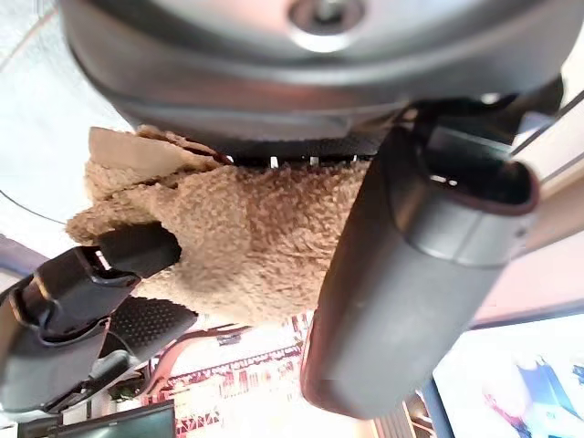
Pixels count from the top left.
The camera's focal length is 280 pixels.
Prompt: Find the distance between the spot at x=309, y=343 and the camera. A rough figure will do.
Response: about 96 mm

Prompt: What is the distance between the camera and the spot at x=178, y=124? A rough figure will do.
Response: about 65 mm

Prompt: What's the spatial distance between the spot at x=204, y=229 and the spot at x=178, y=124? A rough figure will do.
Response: about 56 mm

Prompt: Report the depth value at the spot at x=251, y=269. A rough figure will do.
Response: about 119 mm

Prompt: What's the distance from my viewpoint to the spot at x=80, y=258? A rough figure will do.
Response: about 119 mm

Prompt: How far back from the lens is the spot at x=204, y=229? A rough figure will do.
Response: about 114 mm

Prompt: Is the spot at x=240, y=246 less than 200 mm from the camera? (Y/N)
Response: Y

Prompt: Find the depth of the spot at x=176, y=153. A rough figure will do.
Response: about 111 mm

